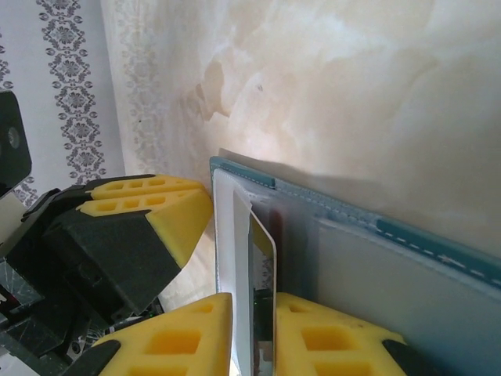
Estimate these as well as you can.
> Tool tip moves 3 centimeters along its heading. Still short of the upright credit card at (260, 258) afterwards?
no
